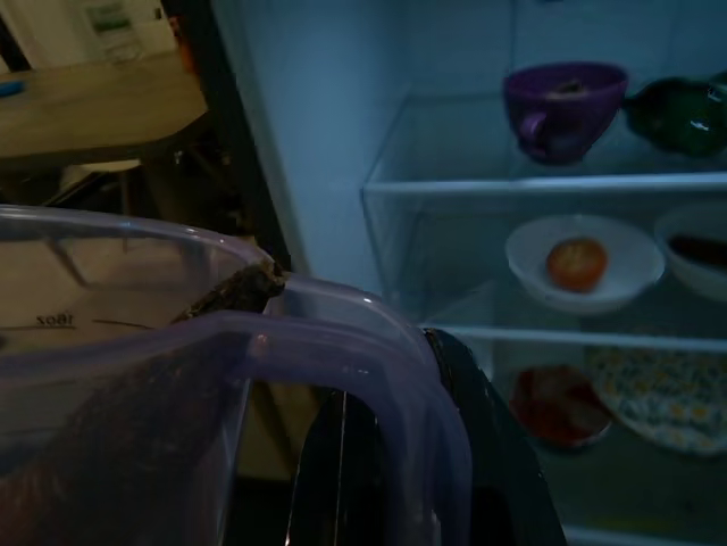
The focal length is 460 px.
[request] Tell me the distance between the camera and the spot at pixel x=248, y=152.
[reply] 11.1in.
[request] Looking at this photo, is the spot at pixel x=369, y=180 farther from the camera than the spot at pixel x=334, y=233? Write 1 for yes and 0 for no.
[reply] 1
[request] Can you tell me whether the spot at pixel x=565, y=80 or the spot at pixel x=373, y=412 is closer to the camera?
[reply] The spot at pixel x=373, y=412.
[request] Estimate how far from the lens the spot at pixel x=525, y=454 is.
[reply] 2.7in.
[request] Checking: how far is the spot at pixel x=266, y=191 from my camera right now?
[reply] 11.7in.
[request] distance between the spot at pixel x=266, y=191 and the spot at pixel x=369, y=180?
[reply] 6.2in.
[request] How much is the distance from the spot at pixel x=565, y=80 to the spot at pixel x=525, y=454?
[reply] 16.2in.
